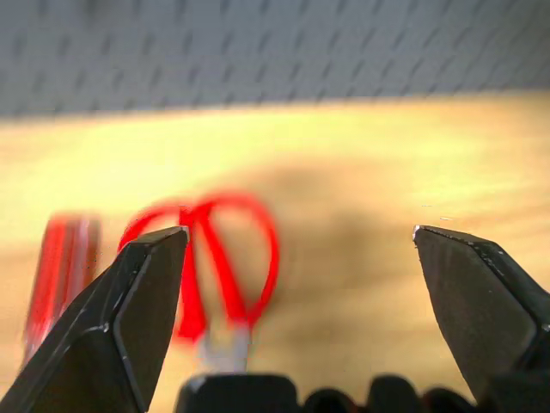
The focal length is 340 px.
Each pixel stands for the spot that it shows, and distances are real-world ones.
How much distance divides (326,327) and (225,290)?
0.176 feet

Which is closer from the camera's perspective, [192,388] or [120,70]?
[192,388]

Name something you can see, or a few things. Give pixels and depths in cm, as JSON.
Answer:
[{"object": "red screwdriver handle", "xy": [61, 268], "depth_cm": 17.0}]

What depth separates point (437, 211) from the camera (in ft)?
0.698

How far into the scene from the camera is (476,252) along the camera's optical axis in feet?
0.254

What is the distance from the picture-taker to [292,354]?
158 mm

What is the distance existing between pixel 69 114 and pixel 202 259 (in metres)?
0.146

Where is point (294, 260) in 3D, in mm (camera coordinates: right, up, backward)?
(11, -28, -185)

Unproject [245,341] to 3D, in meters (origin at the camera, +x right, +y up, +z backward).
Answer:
(-0.013, -0.063, -0.161)

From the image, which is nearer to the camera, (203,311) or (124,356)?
(124,356)

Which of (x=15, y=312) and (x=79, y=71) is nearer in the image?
(x=15, y=312)

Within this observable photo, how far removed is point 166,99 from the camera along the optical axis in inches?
9.58

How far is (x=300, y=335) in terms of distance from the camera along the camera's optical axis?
0.536ft

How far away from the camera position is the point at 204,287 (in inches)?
6.83

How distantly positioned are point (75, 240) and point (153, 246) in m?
0.127

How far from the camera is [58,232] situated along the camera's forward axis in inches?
7.15

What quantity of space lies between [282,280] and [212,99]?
15.0 cm

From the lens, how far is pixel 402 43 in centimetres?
26.7
